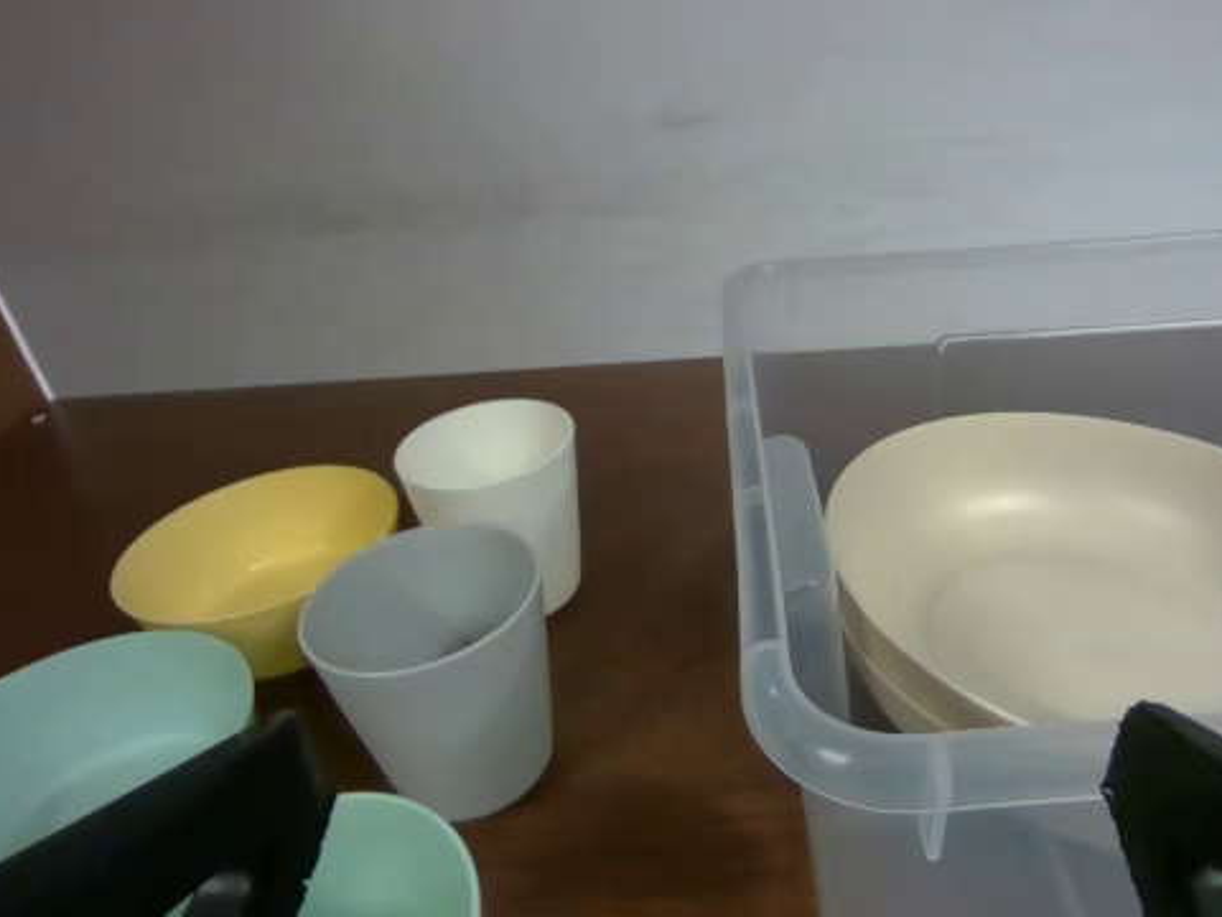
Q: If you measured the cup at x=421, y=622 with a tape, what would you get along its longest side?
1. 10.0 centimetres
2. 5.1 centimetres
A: 1
